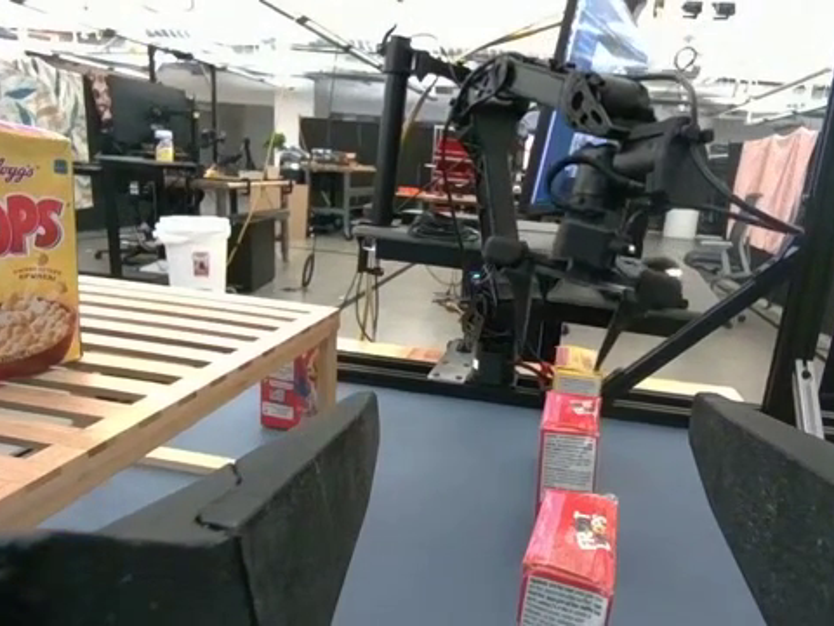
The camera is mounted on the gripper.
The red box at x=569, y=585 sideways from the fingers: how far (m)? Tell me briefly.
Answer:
0.027 m to the right, approximately.
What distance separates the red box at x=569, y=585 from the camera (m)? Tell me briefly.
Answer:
Maybe 0.251 m.
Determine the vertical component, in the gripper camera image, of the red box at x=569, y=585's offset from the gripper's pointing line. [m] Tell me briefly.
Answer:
It's 0.143 m down.
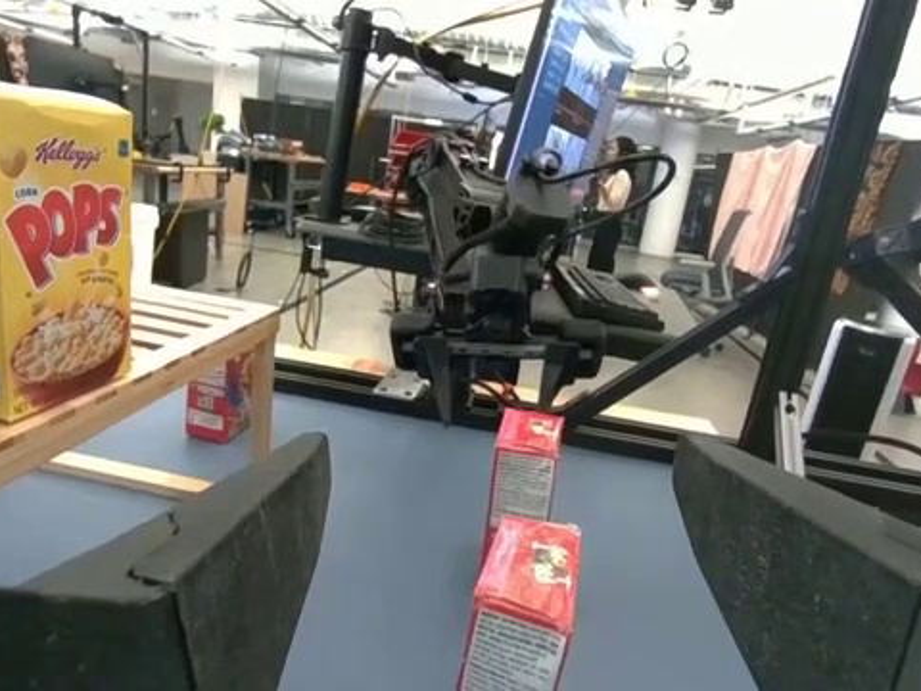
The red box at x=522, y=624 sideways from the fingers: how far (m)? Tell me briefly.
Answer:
0.020 m to the right, approximately.
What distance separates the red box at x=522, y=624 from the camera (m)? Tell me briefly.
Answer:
Maybe 0.252 m.
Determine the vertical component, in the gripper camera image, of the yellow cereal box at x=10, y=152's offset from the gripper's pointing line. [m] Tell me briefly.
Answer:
It's 0.047 m up.
